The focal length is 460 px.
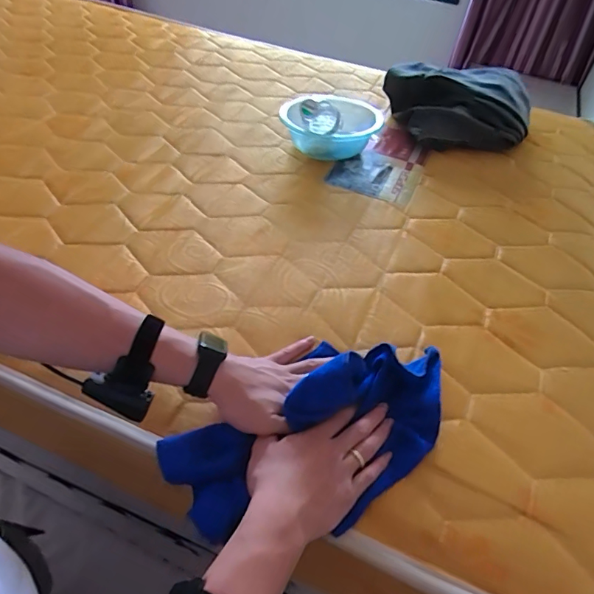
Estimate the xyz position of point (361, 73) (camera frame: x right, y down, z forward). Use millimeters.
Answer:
(176, -611, 1259)

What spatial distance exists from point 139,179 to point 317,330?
1.568 ft

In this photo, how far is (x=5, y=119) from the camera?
0.925 meters

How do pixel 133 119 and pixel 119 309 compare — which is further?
pixel 133 119

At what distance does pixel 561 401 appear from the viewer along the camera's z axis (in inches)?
21.66

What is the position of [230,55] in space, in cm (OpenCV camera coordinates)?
(-19.0, -68.8, 131.3)

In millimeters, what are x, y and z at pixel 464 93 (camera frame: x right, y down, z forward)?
(356, -432, 977)

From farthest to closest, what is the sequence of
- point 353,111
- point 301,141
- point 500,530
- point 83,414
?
point 353,111, point 301,141, point 83,414, point 500,530

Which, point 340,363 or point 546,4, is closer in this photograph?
point 340,363

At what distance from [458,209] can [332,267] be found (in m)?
0.281

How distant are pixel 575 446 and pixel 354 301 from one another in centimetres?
31.0

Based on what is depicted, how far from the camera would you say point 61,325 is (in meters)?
0.439

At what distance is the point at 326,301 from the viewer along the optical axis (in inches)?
25.31

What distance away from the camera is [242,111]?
1061 millimetres

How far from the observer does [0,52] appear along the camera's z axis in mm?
1171

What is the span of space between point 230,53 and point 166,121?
453 mm

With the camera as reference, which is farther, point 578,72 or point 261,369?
point 578,72

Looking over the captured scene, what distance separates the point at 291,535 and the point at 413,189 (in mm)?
651

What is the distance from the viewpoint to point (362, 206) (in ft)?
2.657

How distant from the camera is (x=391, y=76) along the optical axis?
1016 millimetres

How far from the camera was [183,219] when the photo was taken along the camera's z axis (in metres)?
0.760

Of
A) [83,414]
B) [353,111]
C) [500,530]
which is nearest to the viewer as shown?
[500,530]

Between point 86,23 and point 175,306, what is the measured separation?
1222 millimetres
